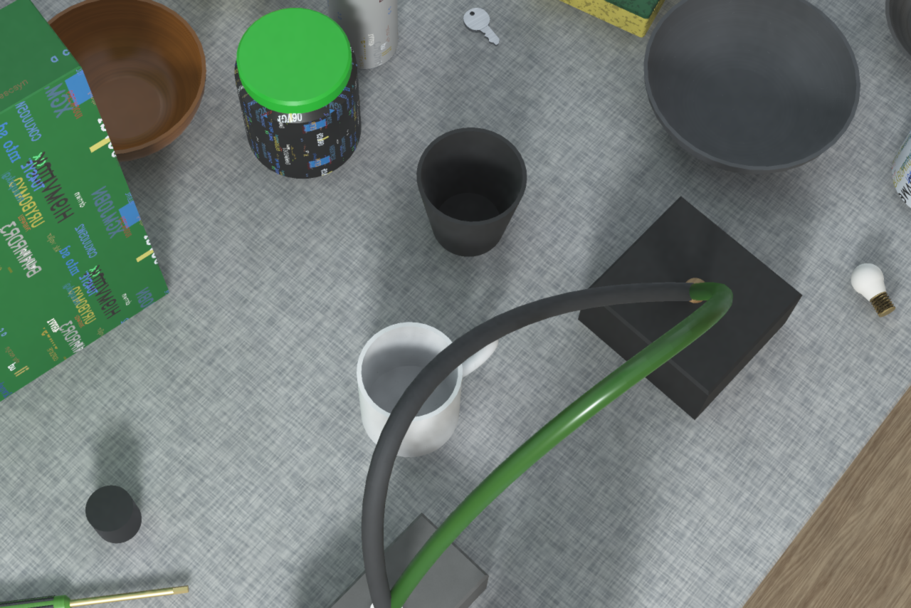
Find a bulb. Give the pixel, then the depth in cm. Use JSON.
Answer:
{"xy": [872, 287], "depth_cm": 105.9}

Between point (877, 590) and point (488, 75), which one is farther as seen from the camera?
point (877, 590)

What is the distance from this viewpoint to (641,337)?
100.1 centimetres

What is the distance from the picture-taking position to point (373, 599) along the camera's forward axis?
0.90 m

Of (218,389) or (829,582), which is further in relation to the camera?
(829,582)

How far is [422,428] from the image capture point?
0.96 metres

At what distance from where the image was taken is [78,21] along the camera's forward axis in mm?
1105

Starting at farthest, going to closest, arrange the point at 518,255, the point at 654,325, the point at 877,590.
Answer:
the point at 877,590
the point at 518,255
the point at 654,325

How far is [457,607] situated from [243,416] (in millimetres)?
211

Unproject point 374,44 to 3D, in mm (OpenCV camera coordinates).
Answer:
(-61, -197, 1108)

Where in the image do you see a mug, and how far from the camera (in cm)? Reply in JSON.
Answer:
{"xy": [395, 373], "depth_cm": 104.0}

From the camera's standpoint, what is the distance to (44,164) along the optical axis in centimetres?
83.1

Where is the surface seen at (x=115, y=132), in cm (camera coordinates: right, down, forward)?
(-25.9, -13.1, 111.0)

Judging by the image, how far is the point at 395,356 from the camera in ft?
3.35

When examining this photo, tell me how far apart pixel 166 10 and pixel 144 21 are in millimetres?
29

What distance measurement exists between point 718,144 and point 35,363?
0.53 m

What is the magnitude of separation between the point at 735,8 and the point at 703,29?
0.097 ft

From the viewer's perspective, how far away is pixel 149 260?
3.294 feet

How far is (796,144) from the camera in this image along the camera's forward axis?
1.11m
